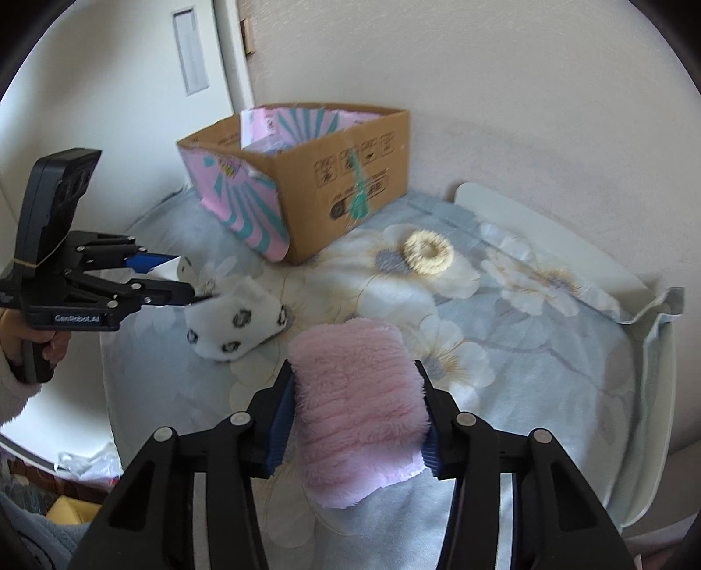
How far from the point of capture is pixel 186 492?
0.051 m

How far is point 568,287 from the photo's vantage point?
179mm

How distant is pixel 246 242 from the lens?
9.65 inches

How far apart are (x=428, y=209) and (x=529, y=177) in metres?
0.112

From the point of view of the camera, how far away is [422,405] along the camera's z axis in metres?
0.087

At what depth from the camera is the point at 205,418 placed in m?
0.142

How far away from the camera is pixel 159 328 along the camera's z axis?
19.2cm

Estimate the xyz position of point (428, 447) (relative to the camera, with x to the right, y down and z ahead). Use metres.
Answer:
(0.025, 0.051, 0.075)

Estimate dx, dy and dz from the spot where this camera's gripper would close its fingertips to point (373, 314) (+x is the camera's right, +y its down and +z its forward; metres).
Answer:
(0.015, -0.021, 0.055)

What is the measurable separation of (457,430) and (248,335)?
13.8cm

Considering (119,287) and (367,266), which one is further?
(367,266)

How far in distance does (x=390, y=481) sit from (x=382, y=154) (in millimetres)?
247

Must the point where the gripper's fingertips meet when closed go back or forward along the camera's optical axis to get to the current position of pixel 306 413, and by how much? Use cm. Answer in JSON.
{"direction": "back", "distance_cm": 3.8}

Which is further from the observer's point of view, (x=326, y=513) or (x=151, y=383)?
(x=151, y=383)

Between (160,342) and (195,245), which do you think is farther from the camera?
(195,245)

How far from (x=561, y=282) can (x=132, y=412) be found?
0.369m

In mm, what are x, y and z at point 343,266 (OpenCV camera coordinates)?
(-6, -20, 218)

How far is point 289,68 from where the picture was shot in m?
0.300

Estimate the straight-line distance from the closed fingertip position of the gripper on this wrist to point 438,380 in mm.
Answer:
57

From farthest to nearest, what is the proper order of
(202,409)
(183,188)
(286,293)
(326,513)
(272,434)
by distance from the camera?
1. (183,188)
2. (286,293)
3. (202,409)
4. (326,513)
5. (272,434)

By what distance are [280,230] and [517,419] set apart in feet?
0.697

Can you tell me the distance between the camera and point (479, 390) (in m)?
0.140

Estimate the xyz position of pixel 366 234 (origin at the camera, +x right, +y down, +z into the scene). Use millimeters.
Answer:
(15, -52, 244)

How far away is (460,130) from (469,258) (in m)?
0.129

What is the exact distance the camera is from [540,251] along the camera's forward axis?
20.5 centimetres

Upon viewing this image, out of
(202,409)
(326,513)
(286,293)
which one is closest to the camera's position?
(326,513)

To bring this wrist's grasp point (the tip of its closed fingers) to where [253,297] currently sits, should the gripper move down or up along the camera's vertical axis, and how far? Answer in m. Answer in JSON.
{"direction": "up", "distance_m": 0.033}
